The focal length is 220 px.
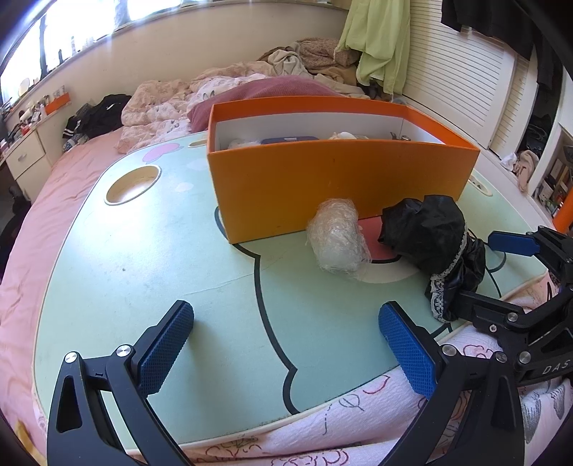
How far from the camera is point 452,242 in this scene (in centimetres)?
9.7

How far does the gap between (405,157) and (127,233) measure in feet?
0.734

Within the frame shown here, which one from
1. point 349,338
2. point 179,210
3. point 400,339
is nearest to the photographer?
point 400,339

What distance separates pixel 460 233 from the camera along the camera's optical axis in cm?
9.5

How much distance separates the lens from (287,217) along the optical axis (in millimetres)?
139

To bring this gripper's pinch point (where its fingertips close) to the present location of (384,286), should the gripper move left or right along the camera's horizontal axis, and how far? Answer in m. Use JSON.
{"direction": "right", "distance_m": 0.062}

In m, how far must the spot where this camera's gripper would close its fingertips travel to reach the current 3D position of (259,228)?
0.046

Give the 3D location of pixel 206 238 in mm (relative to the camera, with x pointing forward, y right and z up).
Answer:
(151, -56, 1)

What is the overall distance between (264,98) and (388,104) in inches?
6.09

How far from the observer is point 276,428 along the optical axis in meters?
0.073

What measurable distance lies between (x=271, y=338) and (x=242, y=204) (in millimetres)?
75

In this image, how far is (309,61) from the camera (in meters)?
0.888

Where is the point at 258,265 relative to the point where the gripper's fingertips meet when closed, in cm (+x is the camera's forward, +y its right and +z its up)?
(0.5, -1.6, 1.9)

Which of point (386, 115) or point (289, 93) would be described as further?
point (289, 93)

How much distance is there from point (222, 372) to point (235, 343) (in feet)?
0.058

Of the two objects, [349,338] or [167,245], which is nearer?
[349,338]

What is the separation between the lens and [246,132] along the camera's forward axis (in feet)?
0.678

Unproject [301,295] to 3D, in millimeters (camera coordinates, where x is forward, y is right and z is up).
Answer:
(122, 9, -32)

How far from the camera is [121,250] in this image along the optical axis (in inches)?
5.59

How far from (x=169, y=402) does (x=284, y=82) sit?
1.538 feet

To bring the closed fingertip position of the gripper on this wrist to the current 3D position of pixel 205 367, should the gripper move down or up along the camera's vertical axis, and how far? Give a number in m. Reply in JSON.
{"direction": "down", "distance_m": 0.030}

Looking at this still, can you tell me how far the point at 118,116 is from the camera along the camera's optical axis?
2.459ft

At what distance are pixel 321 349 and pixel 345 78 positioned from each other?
4.017 feet

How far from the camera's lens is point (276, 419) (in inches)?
3.02

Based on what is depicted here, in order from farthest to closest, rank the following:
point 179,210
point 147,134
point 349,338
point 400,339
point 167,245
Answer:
point 147,134 > point 179,210 > point 167,245 > point 349,338 > point 400,339

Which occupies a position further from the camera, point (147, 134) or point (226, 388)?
point (147, 134)

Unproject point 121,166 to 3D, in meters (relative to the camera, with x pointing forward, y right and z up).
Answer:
(0.245, -0.241, 0.108)
